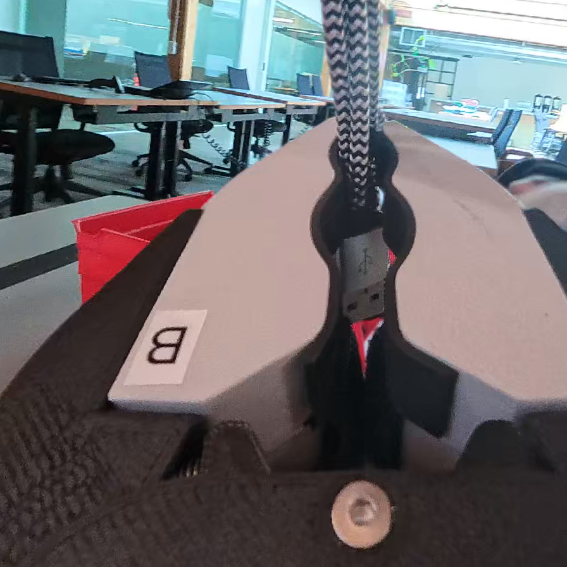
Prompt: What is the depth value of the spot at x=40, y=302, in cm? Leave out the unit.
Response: 58.2

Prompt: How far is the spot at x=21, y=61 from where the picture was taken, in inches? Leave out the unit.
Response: 116.2

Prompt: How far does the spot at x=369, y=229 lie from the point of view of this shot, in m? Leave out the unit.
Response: 0.120

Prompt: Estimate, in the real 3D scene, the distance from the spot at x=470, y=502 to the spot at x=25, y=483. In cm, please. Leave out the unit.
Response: 4.8

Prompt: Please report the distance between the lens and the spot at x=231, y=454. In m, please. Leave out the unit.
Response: 0.065

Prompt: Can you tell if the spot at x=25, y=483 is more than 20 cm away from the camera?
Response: no

